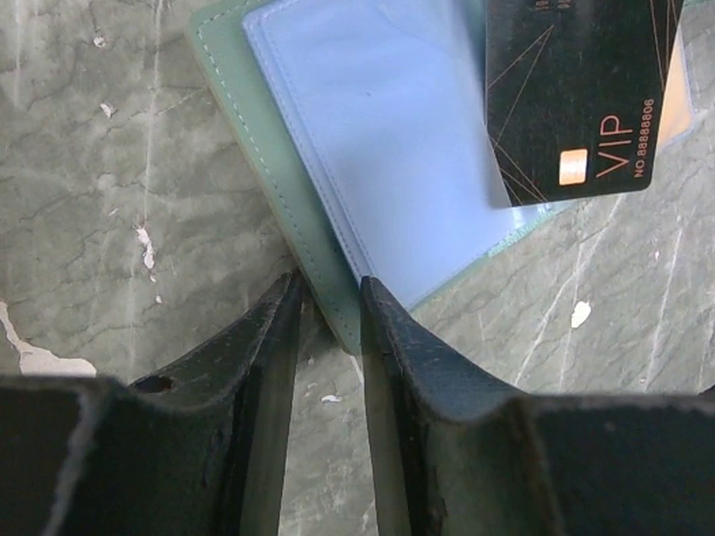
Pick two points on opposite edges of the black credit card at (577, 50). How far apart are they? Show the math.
Real span ≈ 5.3 cm
Opposite edges: (486, 50), (670, 50)
Span in the image = 670 - 486 = 184 px
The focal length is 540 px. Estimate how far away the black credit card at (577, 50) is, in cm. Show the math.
Distance from the camera = focal length × real span / span in the image = 540 × 5.3 / 184 = 15.6 cm
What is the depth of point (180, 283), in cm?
14.0
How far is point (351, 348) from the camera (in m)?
0.16
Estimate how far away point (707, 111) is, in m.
0.21
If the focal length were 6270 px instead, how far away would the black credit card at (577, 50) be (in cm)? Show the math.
Distance from the camera = focal length × real span / span in the image = 6270 × 5.3 / 184 = 180.6 cm
